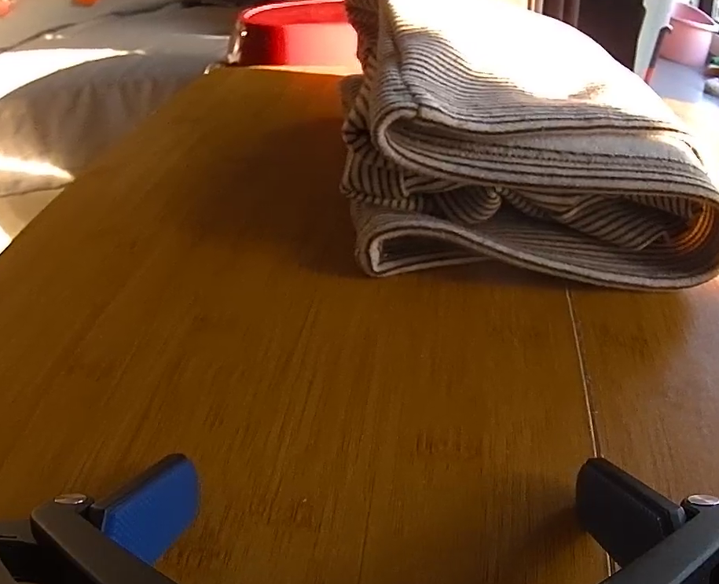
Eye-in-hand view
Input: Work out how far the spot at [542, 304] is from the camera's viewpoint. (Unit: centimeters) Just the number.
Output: 21.6
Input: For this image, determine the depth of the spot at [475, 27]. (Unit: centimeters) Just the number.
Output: 26.3
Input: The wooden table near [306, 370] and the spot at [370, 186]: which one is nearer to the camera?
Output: wooden table near [306, 370]
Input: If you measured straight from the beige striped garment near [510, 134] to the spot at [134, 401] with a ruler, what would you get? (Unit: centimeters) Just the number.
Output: 15.9
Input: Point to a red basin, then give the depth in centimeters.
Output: [294, 32], 52.5 cm
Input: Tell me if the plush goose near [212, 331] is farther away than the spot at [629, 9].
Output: not in the image
